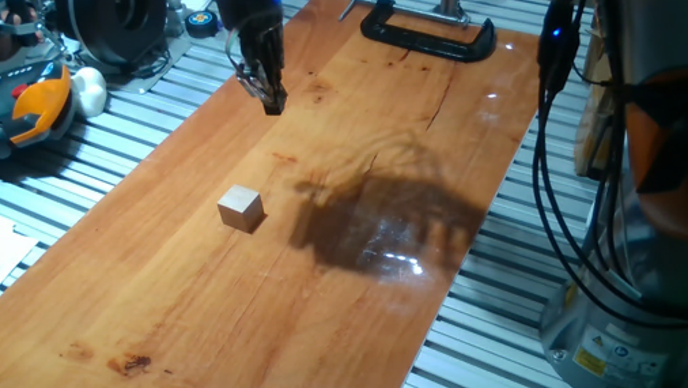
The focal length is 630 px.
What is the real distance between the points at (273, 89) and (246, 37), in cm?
8.6
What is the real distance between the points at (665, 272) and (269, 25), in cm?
52.0
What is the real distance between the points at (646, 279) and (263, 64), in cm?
50.8
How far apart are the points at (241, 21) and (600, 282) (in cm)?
50.4
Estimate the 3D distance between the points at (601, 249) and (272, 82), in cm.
44.9
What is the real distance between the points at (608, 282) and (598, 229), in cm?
6.5
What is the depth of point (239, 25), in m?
0.731
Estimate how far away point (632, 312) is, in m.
0.669
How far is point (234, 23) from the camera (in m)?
0.732
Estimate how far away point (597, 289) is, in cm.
69.5
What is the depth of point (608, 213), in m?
0.706
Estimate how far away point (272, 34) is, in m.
0.784
